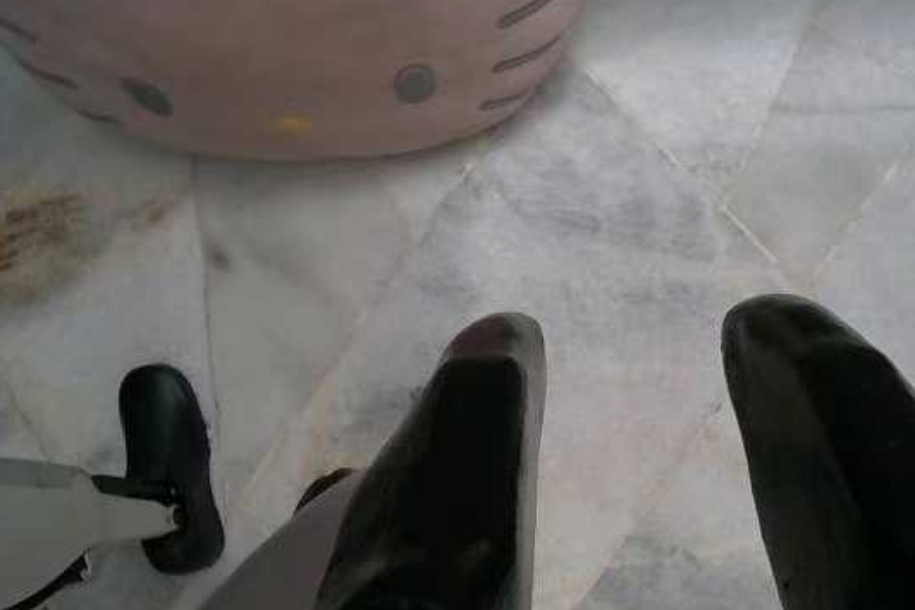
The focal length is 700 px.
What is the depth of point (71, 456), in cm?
64.8
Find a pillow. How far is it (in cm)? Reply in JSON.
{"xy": [274, 31], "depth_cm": 43.1}
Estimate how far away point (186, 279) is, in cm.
64.0
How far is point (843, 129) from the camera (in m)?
0.630
